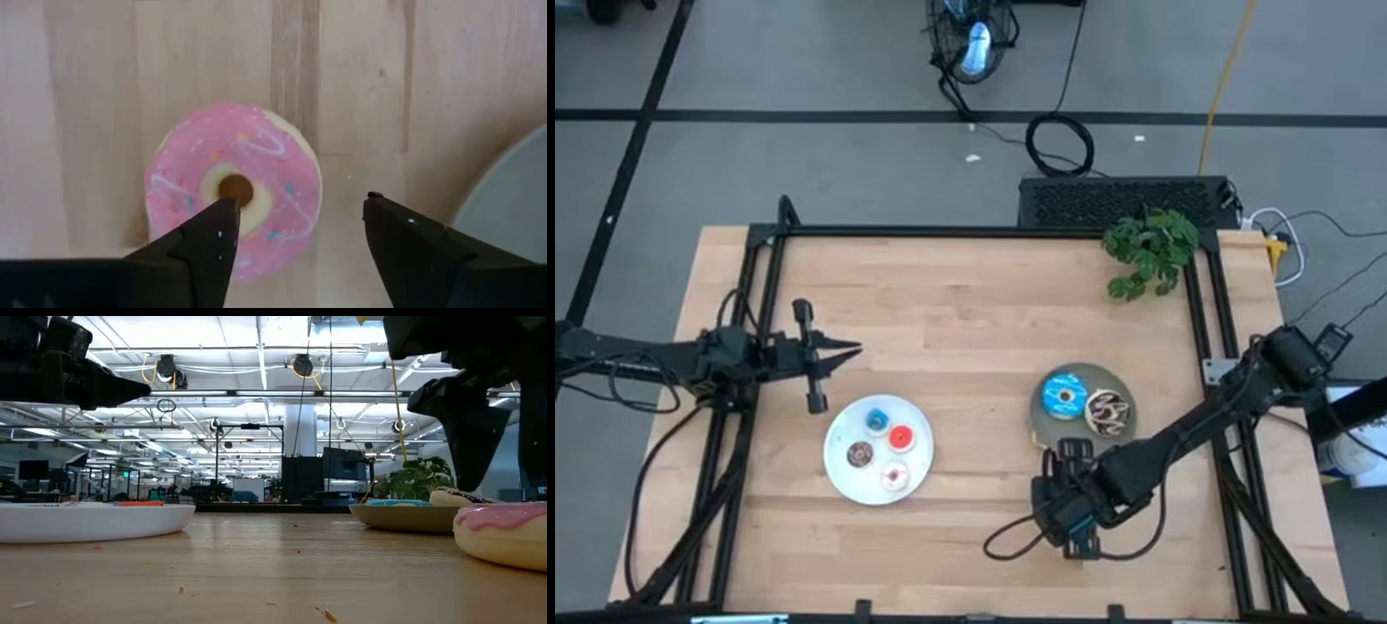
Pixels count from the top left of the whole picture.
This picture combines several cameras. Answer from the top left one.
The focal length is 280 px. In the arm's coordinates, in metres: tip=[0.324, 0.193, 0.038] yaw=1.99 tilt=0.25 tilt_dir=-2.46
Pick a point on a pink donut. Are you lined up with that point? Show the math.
Pink donut: pixel (235, 188)
Where the gripper would land: (298, 186)
Offset right in the picture ≈ -0.032 m
Offset up in the picture ≈ -0.003 m
Picture right, in the arm's axes = (cos(yaw), sin(yaw)) = (cos(1.99), sin(1.99)) = (-0.407, 0.913)
Picture up, in the arm's axes = (-sin(yaw), cos(yaw)) = (-0.913, -0.407)
Move = offset right × picture right + offset up × picture up = -0.032 × (-0.407, 0.913) + (-0.003) × (-0.913, -0.407) = (0.016, -0.028) m
Goal = tip + move = (0.324, 0.193) + (0.016, -0.028) = (0.340, 0.165) m
Distance to move = √(0.016² + (-0.028)²) = 0.032 m
Lined up (within 0.02 m)? 0.032 ≥ 0.02, so no
